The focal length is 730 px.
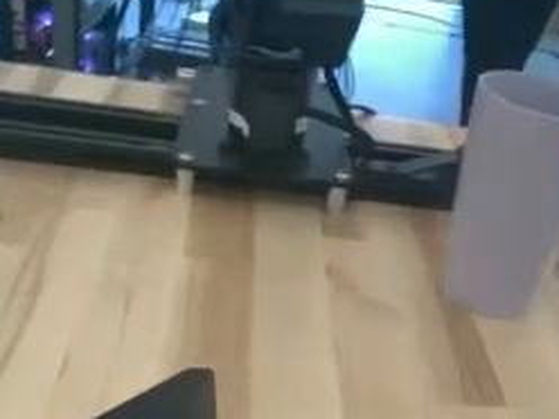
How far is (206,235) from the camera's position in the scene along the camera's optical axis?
476mm

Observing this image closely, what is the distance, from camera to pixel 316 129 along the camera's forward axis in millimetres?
579

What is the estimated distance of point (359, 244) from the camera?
488 mm

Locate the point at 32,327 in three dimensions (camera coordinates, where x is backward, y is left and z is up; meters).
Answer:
(-0.373, 0.121, -0.059)

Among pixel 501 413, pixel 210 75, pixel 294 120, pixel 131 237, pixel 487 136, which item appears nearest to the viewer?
pixel 501 413

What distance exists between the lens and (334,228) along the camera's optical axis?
50.4cm

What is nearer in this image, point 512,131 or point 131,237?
point 512,131

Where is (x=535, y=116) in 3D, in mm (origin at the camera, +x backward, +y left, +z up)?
(-366, -131, 48)

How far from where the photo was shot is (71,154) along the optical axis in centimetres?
53.4

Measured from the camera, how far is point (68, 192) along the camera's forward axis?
50.1 centimetres

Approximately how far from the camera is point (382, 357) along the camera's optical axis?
1.257 ft

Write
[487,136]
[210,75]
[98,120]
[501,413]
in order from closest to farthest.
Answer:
[501,413]
[487,136]
[98,120]
[210,75]

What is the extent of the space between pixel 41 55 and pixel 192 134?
1.990m

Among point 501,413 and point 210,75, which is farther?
point 210,75

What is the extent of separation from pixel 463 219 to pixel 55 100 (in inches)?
13.37

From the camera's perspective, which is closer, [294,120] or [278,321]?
[278,321]

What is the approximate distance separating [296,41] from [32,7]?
6.818 ft

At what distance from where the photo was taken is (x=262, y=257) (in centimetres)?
45.8

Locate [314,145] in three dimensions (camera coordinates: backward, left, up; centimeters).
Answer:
(-55.7, -2.8, 4.8)

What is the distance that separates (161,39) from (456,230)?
2586 millimetres

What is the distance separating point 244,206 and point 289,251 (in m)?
0.062

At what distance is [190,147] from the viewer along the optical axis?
52.9cm

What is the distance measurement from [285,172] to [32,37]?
6.775 feet
